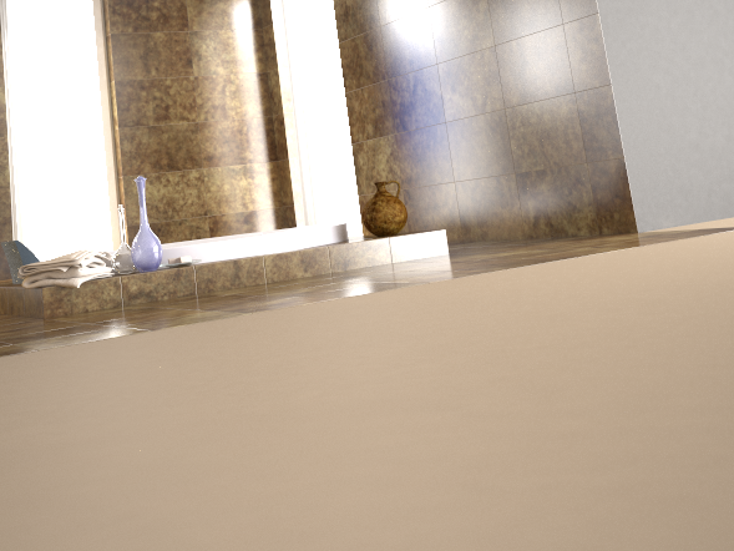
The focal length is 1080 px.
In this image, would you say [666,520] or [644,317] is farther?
[644,317]

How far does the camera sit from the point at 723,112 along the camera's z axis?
5.62 m

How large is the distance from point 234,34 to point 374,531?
7.69m

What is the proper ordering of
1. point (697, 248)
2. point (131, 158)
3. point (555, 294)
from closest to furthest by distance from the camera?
point (555, 294) → point (697, 248) → point (131, 158)

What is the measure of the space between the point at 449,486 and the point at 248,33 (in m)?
7.62

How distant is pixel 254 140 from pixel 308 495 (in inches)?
291

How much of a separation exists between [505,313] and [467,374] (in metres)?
0.82

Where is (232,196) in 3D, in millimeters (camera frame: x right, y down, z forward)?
(-1032, -592, 8377)

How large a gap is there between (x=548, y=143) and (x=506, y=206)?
0.54 m

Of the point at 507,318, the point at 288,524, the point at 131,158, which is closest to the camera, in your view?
the point at 288,524

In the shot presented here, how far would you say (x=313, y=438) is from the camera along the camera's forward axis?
151 cm

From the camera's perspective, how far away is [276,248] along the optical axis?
17.0 ft

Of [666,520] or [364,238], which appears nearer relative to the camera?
[666,520]

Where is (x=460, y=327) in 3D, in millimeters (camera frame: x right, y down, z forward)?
(205, 107, 2501)

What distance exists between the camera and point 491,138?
6.15 metres

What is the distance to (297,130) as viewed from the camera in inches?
319

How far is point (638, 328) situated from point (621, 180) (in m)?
3.32

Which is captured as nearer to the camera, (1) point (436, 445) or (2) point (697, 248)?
(1) point (436, 445)

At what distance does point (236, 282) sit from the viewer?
4.94 metres

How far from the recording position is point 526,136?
588 cm

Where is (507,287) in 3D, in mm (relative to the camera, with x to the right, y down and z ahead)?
(416, 28, 3326)

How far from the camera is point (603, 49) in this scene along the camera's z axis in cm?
525

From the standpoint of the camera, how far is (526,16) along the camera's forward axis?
570cm
